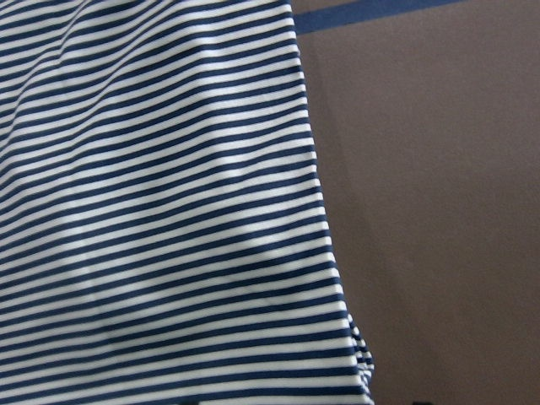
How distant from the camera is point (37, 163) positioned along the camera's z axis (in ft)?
0.639

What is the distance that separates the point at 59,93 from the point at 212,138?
8.8 cm

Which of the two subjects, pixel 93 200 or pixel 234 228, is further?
pixel 93 200

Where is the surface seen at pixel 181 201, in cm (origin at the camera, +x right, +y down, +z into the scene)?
(-4.1, 0.0, 18.0)

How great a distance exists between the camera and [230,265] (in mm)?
169

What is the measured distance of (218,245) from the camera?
17.1 cm

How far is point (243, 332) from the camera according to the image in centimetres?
16.6

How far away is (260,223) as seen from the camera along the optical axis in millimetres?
167

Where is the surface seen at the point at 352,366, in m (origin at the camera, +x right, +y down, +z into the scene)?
(0.032, 0.065, 0.154)

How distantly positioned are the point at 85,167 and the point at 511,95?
0.196 meters

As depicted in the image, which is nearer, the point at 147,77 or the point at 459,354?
the point at 459,354

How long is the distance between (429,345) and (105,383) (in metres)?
0.145

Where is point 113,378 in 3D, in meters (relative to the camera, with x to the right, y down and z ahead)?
(-0.072, 0.081, 0.179)

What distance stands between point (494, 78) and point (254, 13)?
0.362 feet

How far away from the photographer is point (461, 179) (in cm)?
16.6

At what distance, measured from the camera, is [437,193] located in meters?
0.167

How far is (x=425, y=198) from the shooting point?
0.168 m

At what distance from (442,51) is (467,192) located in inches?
2.47

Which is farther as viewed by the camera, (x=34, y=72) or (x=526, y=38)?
(x=34, y=72)

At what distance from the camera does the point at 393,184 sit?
0.171 m

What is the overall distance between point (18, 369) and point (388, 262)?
0.597 ft
